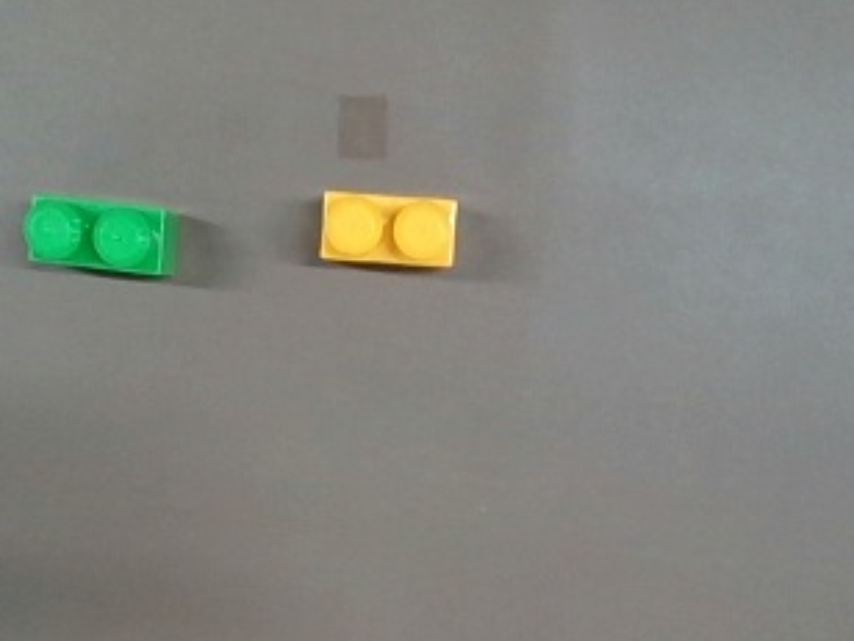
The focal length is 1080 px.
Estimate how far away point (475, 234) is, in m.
0.538
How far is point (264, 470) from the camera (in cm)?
56.0
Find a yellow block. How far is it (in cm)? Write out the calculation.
Position in the image: (367, 228)
Opposite edges: (322, 225), (452, 234)
Apparent size = √((452 − 322)² + (234 − 225)²) = 130 px
Actual size ≈ 5.9 cm
Distance = focal length × actual size / apparent size = 1080 × 5.9 / 130 = 49.0 cm
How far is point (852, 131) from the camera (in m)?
0.527
